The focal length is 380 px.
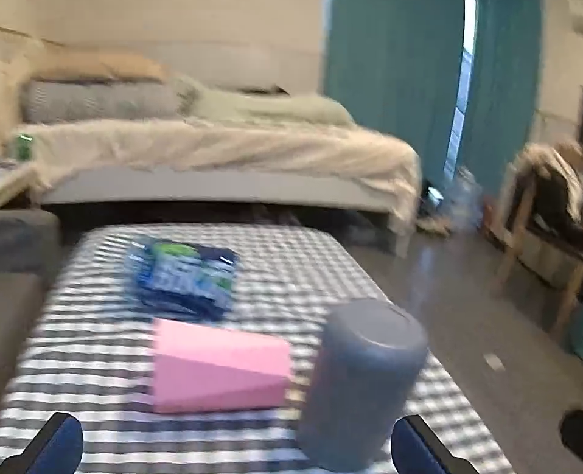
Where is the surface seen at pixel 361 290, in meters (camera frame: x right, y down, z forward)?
(0.089, 0.065, 0.466)

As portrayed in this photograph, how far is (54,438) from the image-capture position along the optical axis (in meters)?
0.073

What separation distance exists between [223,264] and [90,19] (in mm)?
3114

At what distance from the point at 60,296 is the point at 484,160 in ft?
12.764

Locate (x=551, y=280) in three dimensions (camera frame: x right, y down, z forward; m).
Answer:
(1.754, 0.183, 2.066)

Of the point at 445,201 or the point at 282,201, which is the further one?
the point at 445,201

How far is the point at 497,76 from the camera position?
3.148 m

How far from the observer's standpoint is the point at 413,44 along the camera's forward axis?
3230mm

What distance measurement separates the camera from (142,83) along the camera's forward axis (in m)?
1.631

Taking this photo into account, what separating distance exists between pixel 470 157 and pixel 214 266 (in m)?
3.883

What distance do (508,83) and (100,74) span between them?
3.477m

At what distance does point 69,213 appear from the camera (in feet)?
5.774

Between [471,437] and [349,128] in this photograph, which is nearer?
[471,437]

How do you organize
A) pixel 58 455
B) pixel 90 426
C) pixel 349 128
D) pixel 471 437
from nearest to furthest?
1. pixel 58 455
2. pixel 90 426
3. pixel 471 437
4. pixel 349 128

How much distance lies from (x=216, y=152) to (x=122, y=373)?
1.435m

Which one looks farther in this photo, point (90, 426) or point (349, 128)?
point (349, 128)

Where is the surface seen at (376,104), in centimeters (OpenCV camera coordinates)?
(82.4, -127.2, 336.4)

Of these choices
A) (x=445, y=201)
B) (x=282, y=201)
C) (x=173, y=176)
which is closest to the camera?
(x=173, y=176)

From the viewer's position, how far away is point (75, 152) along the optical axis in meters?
1.421

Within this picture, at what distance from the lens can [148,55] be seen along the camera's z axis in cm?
262.8

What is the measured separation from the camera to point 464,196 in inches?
110.53

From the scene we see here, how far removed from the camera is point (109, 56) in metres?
1.619

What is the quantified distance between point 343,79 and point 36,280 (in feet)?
10.126
